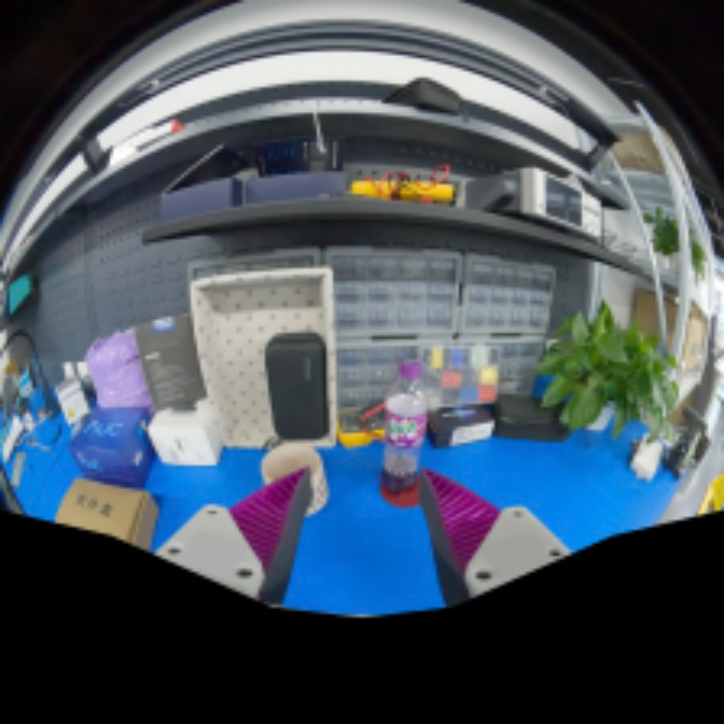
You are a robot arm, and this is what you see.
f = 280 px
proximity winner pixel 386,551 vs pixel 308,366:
pixel 386,551
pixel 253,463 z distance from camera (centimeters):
50.3
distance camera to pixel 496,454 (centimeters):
52.3
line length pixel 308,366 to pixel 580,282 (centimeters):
97.0
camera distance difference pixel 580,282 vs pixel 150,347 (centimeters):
32.0
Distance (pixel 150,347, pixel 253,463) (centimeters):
31.6
